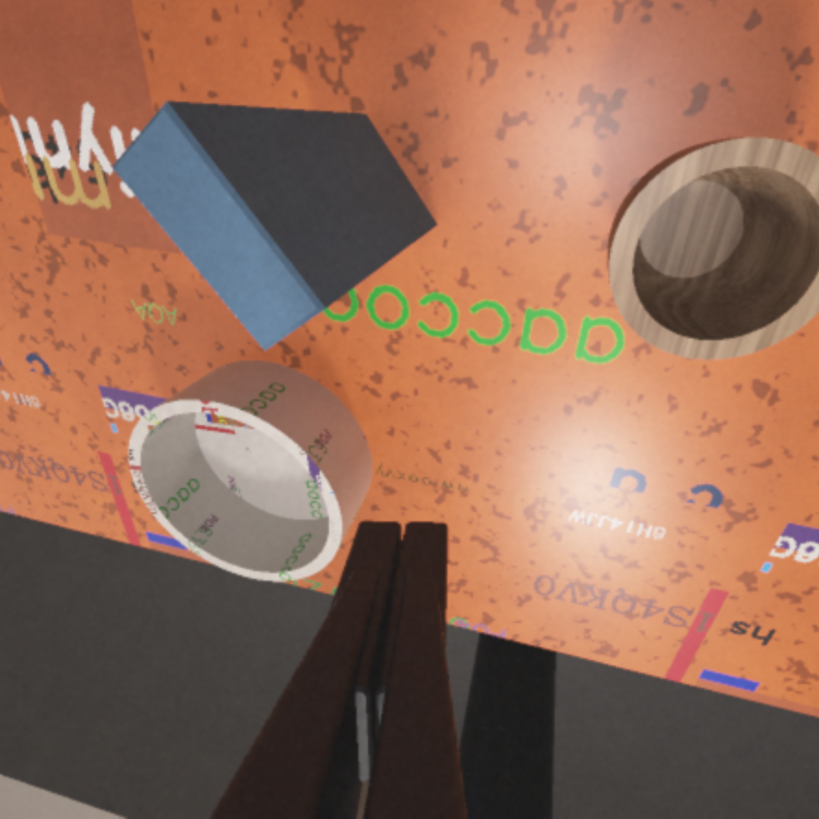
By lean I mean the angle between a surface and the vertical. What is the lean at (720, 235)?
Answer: 90 deg
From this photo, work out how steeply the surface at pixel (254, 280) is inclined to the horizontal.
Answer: 0 deg
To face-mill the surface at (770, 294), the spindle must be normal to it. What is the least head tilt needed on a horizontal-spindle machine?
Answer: 4 deg
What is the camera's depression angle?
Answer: 54 deg
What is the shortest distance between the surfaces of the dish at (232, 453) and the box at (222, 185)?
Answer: 6 cm
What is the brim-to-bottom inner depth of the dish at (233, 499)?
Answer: 3 cm
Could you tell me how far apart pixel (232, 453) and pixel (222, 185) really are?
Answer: 16 cm
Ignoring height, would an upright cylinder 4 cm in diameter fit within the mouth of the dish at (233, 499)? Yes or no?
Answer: Yes
